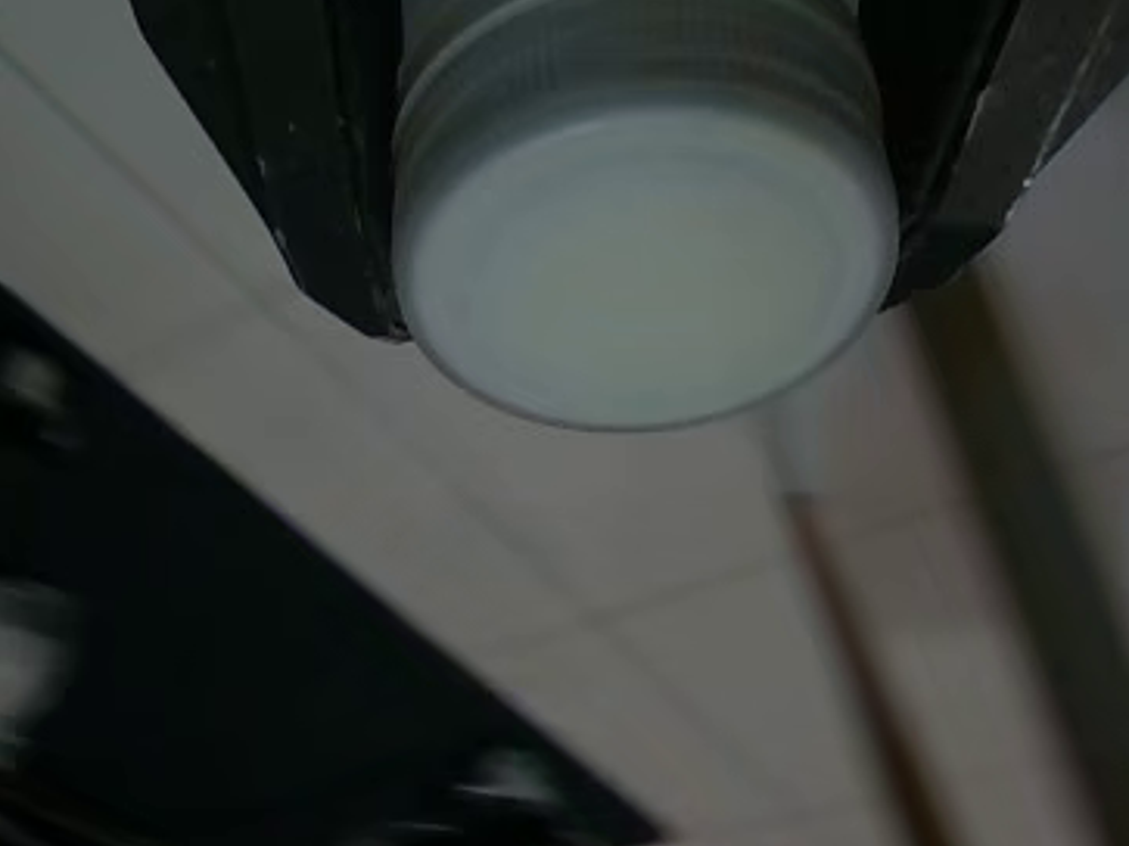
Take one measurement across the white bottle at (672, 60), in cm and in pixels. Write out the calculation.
Real span ≈ 2.8 cm
Edge pixels: (405, 60), (863, 60)
Span in the image = 863 − 405 = 458 px
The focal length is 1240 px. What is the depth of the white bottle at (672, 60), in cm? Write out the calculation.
Depth = focal length × real span / span in the image = 1240 × 2.8 / 458 = 7.6 cm
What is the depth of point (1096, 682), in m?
0.45
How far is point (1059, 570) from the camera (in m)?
0.47
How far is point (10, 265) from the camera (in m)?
1.01
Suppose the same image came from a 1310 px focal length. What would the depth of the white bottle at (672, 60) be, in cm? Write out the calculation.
Depth = focal length × real span / span in the image = 1310 × 2.8 / 458 = 8.0 cm
